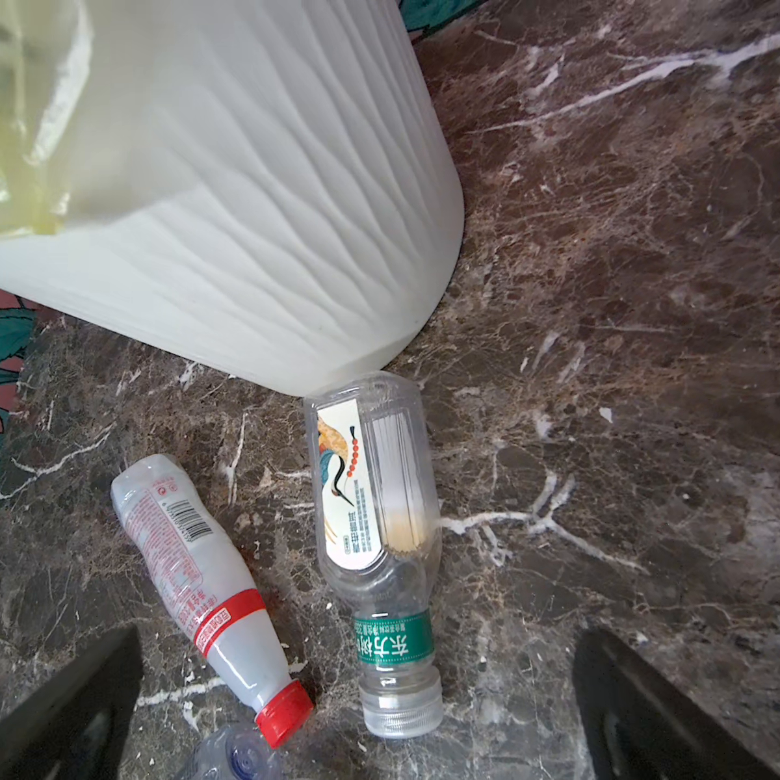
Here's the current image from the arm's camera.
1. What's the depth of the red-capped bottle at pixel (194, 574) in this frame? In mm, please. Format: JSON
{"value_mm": 277}
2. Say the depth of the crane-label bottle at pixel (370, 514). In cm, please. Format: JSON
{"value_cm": 21.1}
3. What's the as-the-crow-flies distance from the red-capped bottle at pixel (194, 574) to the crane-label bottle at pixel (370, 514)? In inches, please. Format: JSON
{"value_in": 5.4}
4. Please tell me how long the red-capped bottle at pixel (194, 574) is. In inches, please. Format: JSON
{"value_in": 7.8}
